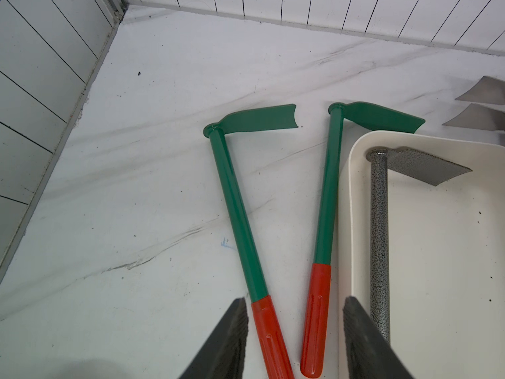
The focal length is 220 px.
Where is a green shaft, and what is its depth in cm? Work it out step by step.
Position in the image: (246, 246)
Endpoints: (214, 127), (260, 299)
Span in the image = √((260 − 214)² + (299 − 127)²) = 178 px
Physical span ≈ 22.1 cm
Depth = focal length × physical span ÷ span in the image = 220 × 22.1 ÷ 178 = 27.3 cm
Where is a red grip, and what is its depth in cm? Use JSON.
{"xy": [317, 311], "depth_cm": 25.8}
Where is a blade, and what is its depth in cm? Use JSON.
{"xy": [492, 90], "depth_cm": 40.4}
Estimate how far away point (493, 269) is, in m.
0.313
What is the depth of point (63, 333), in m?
0.243
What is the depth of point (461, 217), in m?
0.334
